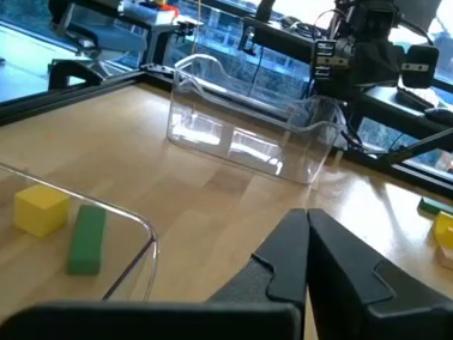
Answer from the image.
* **in-plane offset from the tool axis to the green block at pixel [83, 262]:** left by 159 mm, down by 125 mm
* **the yellow block at pixel [41, 204] L/R of the fingertips:** left
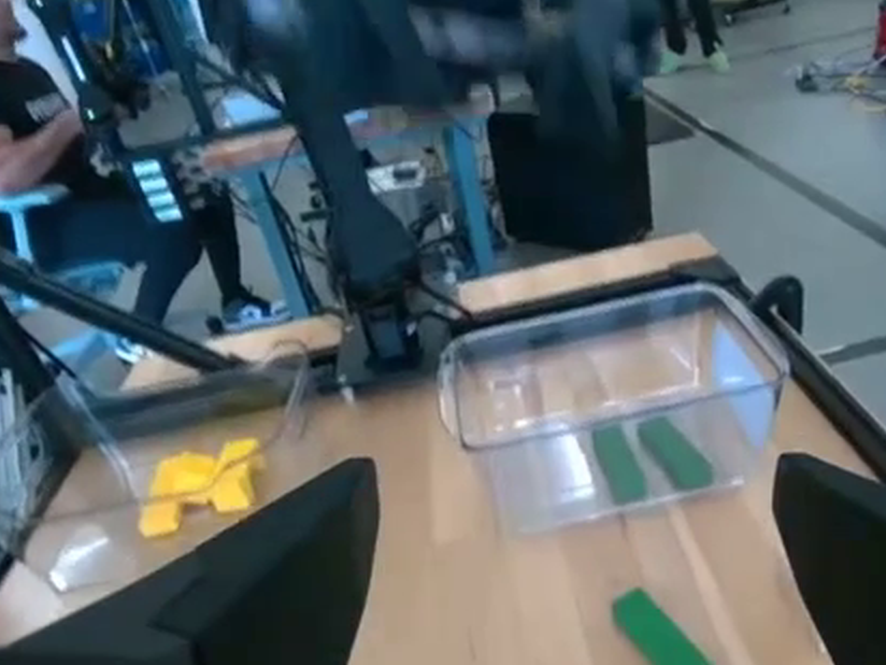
* **in-plane offset from the tool axis to the green block at pixel [644, 623]:** right by 69 mm, down by 248 mm
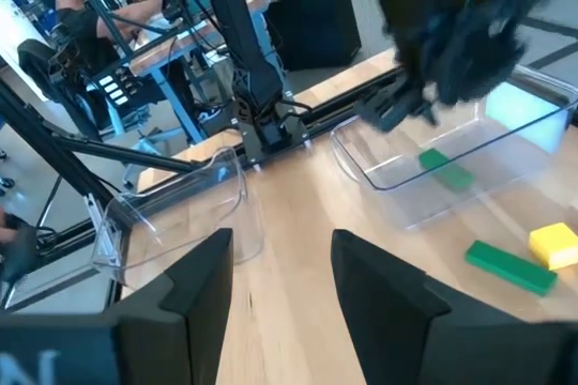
* **in-plane offset from the tool axis to the bright green block at pixel [484, 256]:** right by 241 mm, down by 139 mm
